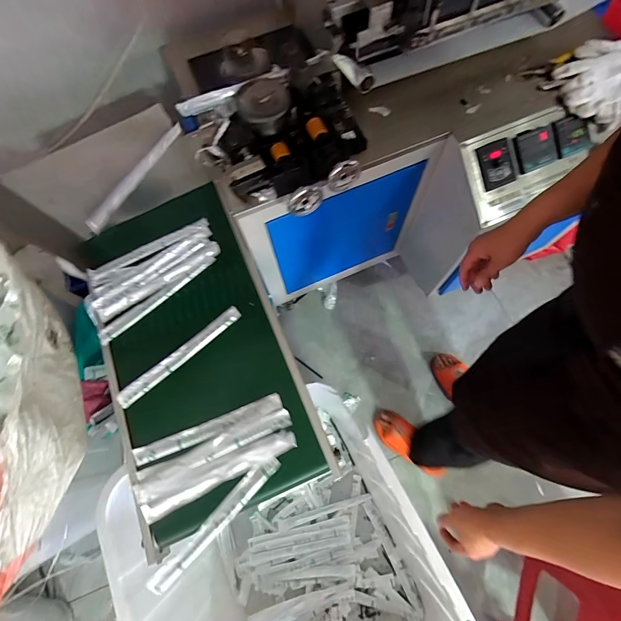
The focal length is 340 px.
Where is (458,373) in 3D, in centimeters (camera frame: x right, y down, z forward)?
(44.2, 18.7, 100.4)

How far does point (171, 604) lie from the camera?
2.252 feet

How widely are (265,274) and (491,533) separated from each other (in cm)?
66.2

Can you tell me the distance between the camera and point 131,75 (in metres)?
0.908

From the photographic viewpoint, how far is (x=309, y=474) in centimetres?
58.1

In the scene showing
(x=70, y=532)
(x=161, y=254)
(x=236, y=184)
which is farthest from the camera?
(x=70, y=532)

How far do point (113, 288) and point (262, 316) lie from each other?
0.329 m

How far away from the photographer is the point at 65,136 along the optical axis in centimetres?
101.8

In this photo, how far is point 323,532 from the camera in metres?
0.921

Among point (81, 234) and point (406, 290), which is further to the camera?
point (406, 290)

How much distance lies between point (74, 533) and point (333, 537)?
2.191 ft

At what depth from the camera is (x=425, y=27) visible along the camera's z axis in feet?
1.923

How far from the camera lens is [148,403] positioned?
0.638 meters

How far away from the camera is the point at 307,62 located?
578 millimetres

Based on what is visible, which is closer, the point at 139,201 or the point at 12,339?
the point at 12,339

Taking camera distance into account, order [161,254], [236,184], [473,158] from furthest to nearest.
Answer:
1. [161,254]
2. [473,158]
3. [236,184]

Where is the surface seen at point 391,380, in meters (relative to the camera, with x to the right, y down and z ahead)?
(0.261, 0.225, 1.076)

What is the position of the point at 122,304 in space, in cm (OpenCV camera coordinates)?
(-39.7, -1.3, 70.7)

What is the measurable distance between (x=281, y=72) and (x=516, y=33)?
470mm

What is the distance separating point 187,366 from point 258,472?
239mm

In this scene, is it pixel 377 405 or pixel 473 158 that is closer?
pixel 473 158

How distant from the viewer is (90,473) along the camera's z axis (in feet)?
2.884

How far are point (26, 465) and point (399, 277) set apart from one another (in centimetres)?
104.3
